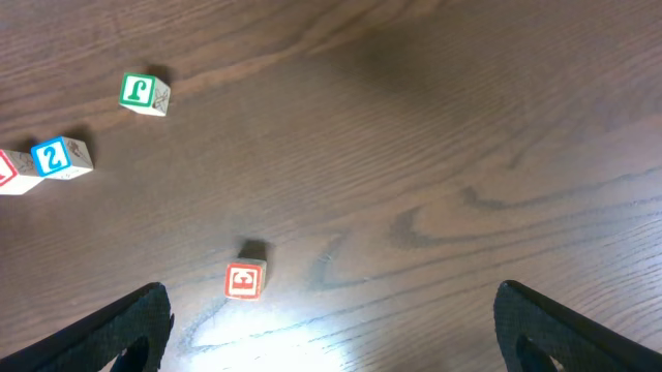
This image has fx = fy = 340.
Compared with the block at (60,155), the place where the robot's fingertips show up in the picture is lower.
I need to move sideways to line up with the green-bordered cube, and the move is 16.5cm to the left.
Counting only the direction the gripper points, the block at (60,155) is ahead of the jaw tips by 20.7cm.
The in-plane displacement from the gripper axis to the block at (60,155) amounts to 24.0cm to the left and 2.8cm down.
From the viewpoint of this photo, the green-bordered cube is 30.1cm away.
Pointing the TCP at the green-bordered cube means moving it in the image up.
